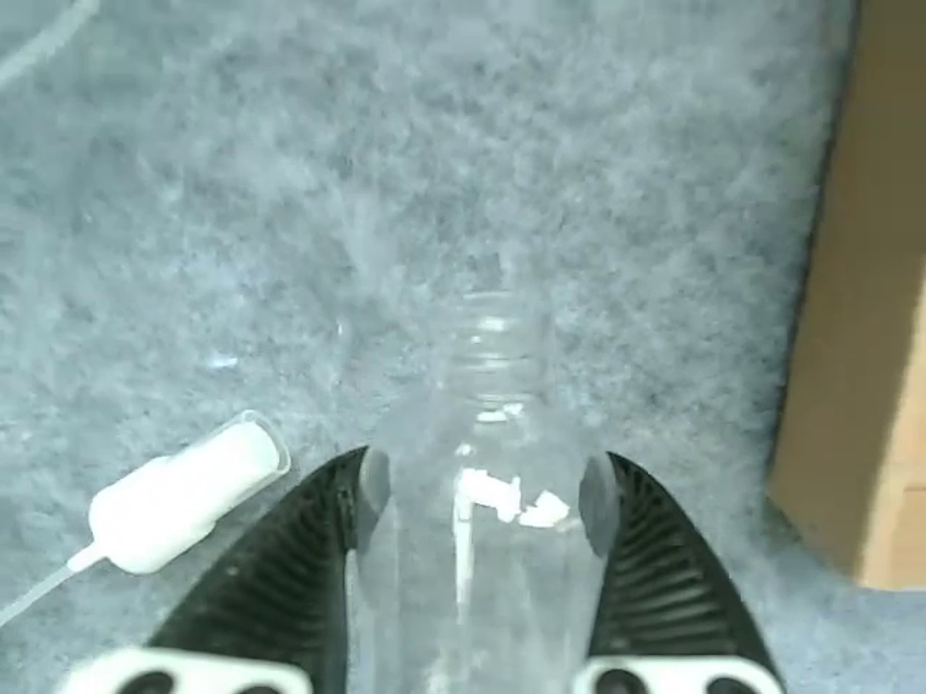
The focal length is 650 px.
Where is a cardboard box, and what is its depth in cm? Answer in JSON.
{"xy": [870, 289], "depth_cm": 12.8}
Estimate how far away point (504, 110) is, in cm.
14.1
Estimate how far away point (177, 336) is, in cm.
15.3
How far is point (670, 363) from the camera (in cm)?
16.0
